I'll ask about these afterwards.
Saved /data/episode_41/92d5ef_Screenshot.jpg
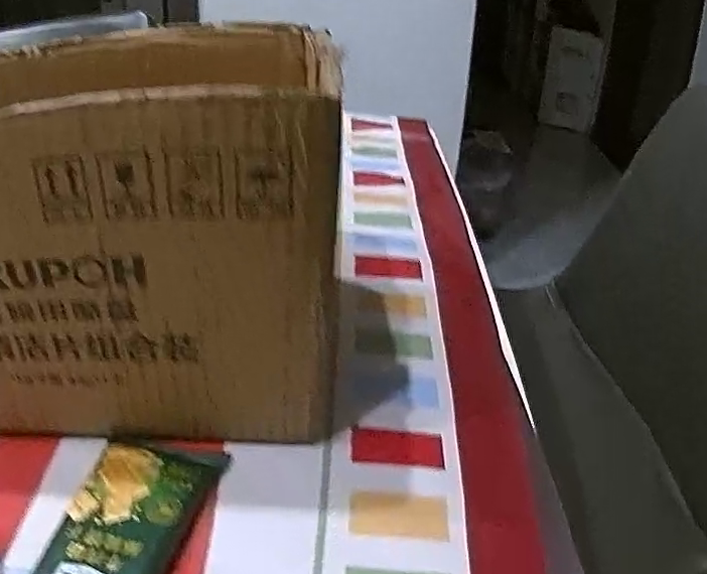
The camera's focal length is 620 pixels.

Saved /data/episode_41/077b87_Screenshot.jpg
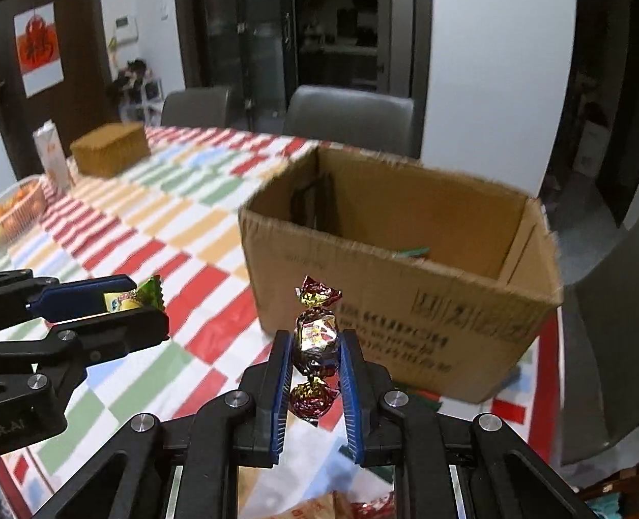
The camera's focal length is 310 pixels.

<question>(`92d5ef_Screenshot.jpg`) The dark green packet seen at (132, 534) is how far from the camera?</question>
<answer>~19.9cm.</answer>
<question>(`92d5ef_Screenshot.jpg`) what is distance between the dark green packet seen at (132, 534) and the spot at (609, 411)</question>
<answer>~60.8cm.</answer>
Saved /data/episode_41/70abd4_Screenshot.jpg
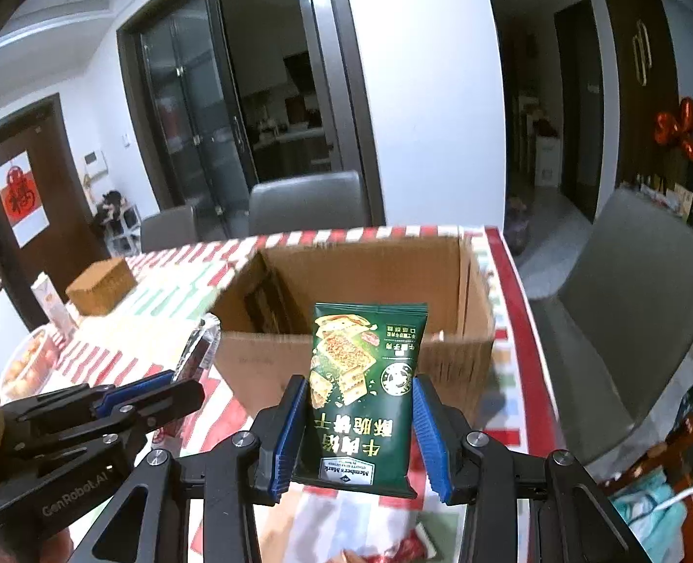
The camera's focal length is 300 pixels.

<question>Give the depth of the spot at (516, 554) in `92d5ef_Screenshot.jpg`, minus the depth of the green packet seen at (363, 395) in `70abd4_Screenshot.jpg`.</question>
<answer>10.9cm.</answer>
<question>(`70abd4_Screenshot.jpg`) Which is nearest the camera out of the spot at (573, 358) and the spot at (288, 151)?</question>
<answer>The spot at (573, 358).</answer>
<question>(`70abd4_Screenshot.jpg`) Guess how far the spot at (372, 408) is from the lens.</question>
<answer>~10.8cm.</answer>
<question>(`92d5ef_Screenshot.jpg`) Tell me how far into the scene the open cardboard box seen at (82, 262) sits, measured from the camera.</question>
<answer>~19.7cm.</answer>
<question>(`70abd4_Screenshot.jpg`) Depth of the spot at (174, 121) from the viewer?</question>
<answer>~151.3cm.</answer>
